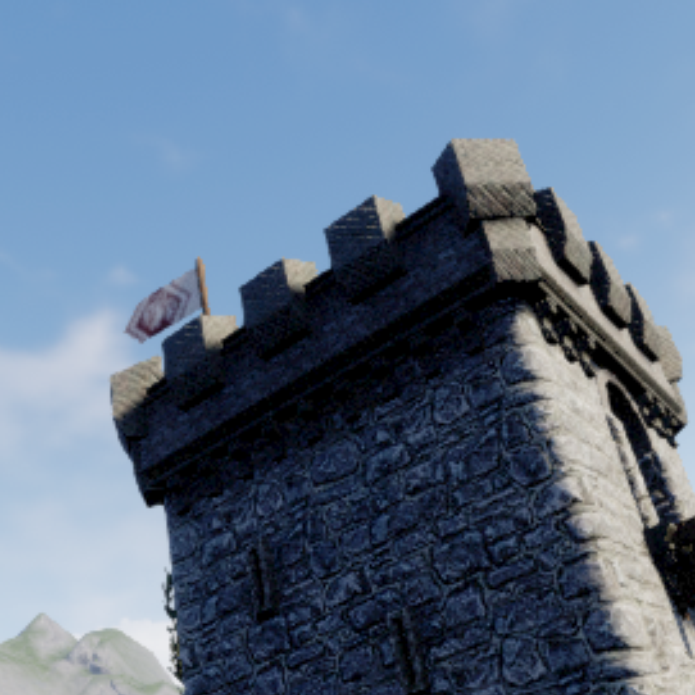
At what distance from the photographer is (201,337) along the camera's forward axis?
19174 mm

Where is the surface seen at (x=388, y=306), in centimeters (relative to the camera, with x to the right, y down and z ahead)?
(87, -73, 1667)

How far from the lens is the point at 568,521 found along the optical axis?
1318 cm

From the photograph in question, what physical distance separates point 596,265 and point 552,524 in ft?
27.3

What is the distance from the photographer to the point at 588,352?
17361mm

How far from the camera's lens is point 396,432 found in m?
16.1

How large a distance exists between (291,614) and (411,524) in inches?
128

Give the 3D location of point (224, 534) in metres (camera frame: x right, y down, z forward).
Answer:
(-2.67, 4.21, 18.00)

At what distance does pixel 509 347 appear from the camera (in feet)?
49.6

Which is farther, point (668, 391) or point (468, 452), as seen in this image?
point (668, 391)

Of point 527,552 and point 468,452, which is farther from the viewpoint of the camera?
point 468,452

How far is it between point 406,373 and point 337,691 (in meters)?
6.28

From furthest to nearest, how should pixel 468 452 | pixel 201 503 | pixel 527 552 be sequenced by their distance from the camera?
pixel 201 503, pixel 468 452, pixel 527 552

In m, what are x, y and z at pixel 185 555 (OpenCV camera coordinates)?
(-3.62, 4.79, 18.52)

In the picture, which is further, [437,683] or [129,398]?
[129,398]

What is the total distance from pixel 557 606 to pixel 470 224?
285 inches

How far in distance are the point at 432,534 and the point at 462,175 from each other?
6.78 meters

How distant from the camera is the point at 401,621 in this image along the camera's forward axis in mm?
14427

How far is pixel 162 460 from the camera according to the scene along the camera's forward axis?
760 inches

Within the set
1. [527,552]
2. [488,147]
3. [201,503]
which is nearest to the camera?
[527,552]

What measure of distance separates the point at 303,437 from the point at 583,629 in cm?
740

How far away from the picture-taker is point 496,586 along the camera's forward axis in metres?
13.6

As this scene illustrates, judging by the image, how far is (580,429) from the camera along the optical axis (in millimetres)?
14834
